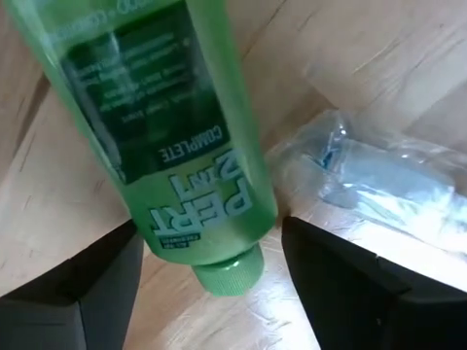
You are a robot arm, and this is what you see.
**Question:** The green mini bottle at (137, 54) is how far from the camera?
**Answer:** 2.3 in

**Question:** Find the gripper displacement, left-right and up-down in the camera view, that aligns it with the green mini bottle at (137, 54).
**Answer:** 0.8 in to the left, 2.2 in up

